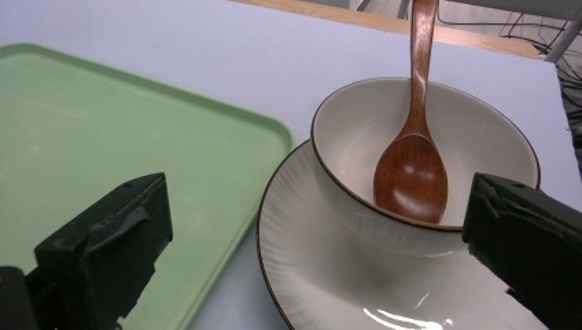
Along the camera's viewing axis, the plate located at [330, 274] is 176 millimetres out.
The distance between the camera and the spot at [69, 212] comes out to 207 millimetres.
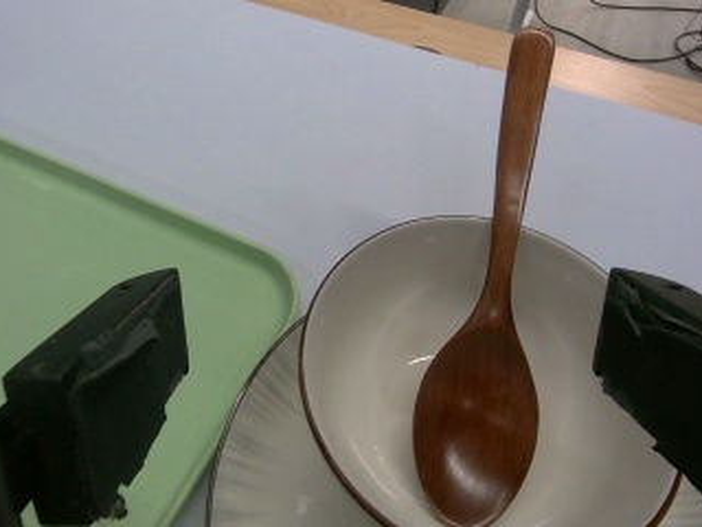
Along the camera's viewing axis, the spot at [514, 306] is 187 millimetres out.
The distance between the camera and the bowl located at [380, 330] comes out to 188 millimetres.
